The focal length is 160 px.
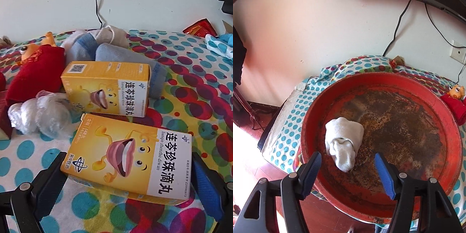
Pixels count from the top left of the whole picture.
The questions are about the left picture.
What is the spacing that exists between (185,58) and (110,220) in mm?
263

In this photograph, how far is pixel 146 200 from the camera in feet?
0.31

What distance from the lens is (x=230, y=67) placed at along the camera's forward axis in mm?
230

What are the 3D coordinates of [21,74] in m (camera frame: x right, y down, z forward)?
(-0.116, -0.049, 0.157)

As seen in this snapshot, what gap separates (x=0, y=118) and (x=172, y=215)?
7.74 inches

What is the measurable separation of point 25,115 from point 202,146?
177 millimetres

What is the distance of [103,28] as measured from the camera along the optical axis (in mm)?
218

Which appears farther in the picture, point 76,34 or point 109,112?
point 76,34

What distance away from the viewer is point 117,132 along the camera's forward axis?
0.11 m

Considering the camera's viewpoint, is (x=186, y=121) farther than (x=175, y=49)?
No

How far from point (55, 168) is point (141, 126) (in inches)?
2.61

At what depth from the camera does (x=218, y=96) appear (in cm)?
18.2

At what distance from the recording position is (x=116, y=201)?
0.12 meters

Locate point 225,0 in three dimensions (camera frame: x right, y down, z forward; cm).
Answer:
(22.1, -24.0, 19.5)

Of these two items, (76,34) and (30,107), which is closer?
(30,107)

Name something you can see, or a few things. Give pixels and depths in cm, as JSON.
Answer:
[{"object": "grey-blue sock", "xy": [128, 58], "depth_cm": 18.4}]

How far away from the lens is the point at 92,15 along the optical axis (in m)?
0.31

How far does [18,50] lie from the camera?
12.43 inches
